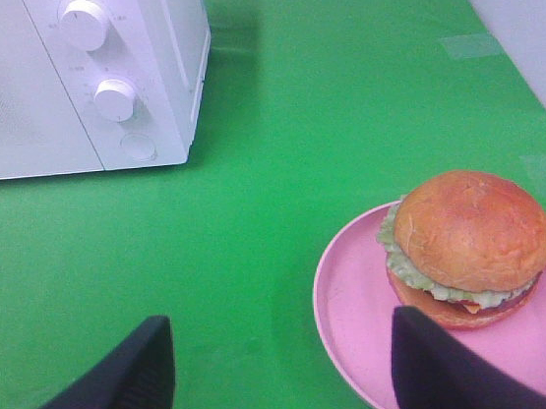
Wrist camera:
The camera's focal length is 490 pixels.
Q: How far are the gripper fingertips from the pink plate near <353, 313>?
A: Roughly 29.4 centimetres.
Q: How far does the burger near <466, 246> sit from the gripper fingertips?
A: That's about 24.9 centimetres.
